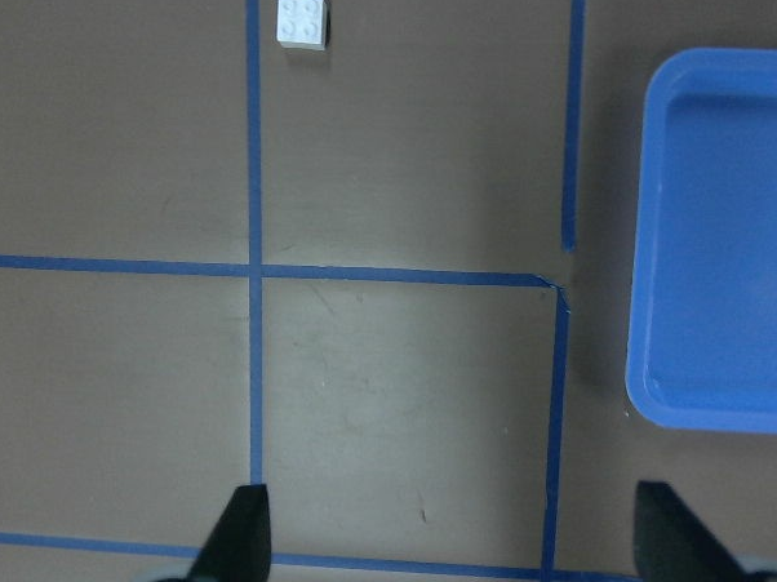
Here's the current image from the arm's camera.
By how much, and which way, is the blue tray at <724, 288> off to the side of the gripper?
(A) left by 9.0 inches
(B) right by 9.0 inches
(B) right by 9.0 inches
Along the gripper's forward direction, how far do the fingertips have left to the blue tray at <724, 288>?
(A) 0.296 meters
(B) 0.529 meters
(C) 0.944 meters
(A) 0.296 meters
